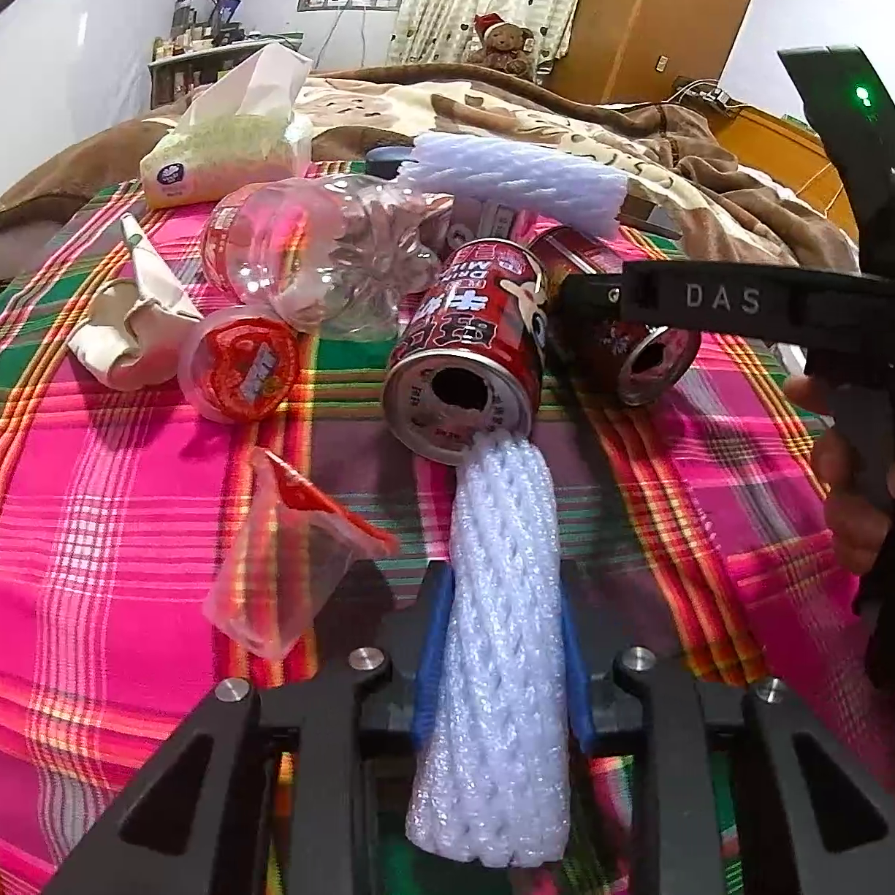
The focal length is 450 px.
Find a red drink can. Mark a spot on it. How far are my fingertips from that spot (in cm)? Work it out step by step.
Where the fingertips would meet: at (505, 575), depth ≈ 13.1 cm
Red drink can: at (470, 348), depth ≈ 12.4 cm
Ahead = object depth − fingertip depth = 12.4 − 13.1 = -0.7 cm
Right of the fingertips ≈ -1.0 cm
Down from the fingertips ≈ -6.6 cm
Straight-line distance = √(ahead² + right² + down²) = √((-0.7)² + (-1.0)² + (-6.6)²) = 6.7 cm
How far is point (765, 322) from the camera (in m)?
0.097
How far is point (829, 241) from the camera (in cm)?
66.6
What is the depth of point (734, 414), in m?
0.220
